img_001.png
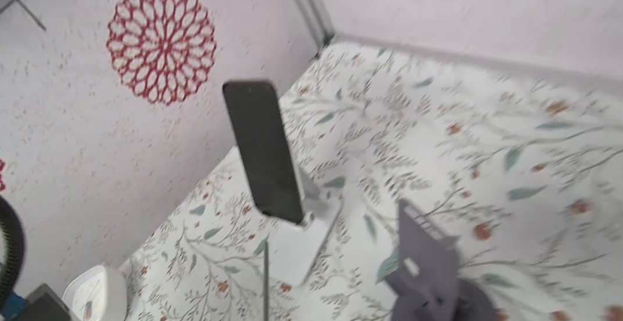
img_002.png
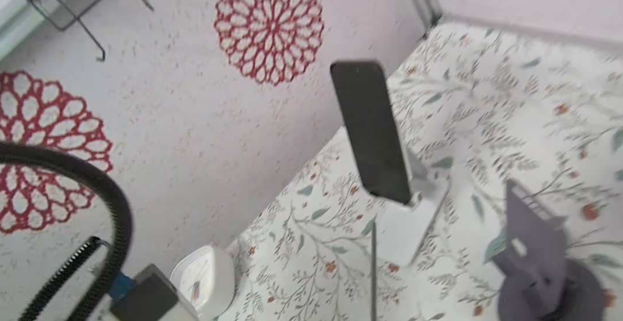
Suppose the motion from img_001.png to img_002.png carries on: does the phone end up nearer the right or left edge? Right
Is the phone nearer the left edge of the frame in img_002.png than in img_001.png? No
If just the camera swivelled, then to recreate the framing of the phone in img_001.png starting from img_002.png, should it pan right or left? Right
